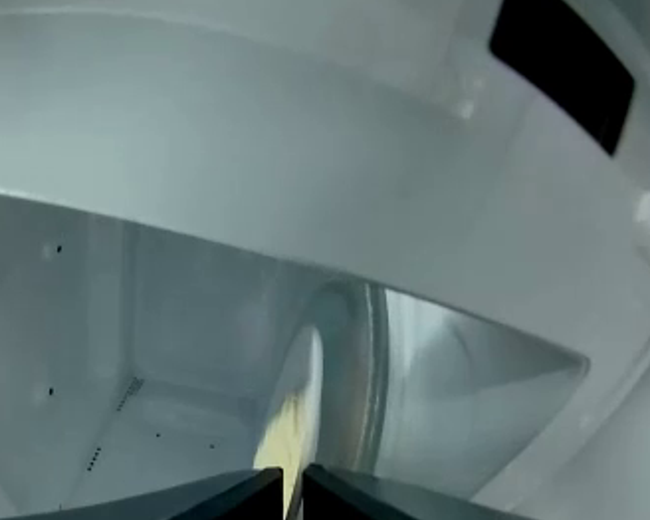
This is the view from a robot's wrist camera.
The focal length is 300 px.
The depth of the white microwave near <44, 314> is 6.1 in.
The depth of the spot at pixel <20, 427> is 4.7 in.
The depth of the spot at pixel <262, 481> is 3.1 in.
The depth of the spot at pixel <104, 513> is 1.7 in.
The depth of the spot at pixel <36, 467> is 4.7 in.
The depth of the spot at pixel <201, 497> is 2.4 in.
